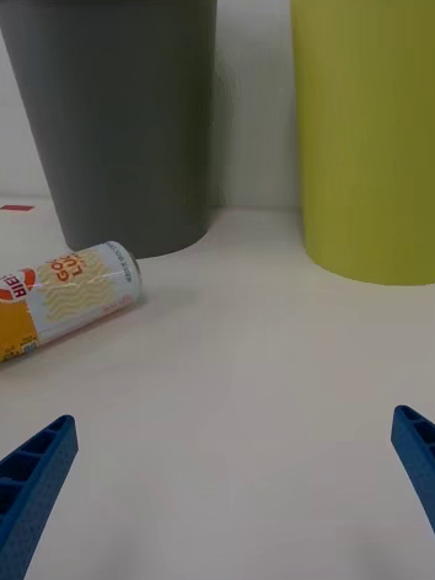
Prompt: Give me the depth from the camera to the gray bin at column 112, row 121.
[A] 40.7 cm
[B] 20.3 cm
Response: A

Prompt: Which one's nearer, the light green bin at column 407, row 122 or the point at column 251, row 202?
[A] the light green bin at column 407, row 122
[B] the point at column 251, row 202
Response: A

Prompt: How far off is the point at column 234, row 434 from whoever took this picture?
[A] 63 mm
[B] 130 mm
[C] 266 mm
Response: C

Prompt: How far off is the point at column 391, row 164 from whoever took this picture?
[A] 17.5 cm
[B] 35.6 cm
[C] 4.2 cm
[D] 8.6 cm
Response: B

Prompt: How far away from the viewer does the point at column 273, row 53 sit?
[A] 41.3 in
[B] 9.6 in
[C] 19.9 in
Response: C

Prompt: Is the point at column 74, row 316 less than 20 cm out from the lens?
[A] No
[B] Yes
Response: A

